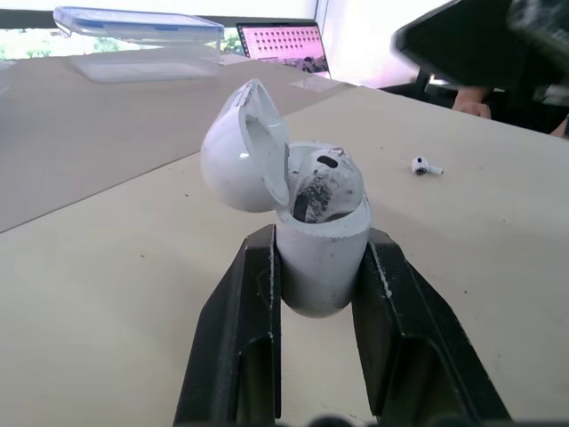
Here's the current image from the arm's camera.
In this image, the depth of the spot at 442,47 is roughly 11.3 centimeters.
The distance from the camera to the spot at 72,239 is 18.8 centimeters.
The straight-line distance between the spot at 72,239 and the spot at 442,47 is 19.5 centimeters.
